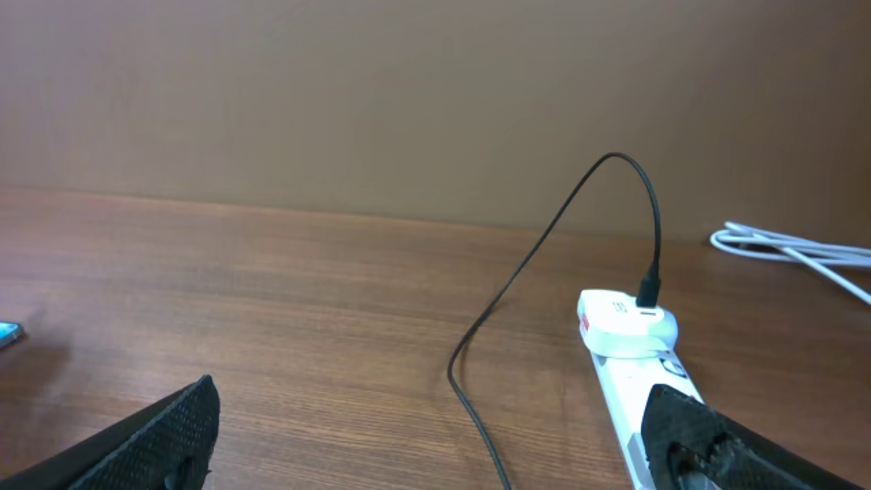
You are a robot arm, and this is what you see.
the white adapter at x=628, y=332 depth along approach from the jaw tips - 205 mm
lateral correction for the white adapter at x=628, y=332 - right
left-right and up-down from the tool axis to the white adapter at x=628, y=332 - right by 148 mm, down by 128 mm
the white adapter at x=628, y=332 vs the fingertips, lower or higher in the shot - higher
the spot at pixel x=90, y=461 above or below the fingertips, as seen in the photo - below
